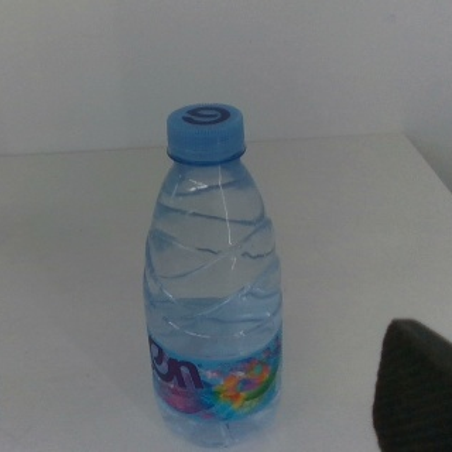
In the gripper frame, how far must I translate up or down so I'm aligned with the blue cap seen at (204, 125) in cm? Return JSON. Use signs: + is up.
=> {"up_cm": 1.1}
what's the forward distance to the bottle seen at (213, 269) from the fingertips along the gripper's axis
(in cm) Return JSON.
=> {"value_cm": 13.9}
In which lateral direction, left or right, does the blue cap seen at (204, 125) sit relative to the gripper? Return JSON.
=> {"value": "right"}
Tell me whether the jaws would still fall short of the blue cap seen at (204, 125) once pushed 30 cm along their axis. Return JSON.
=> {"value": false}
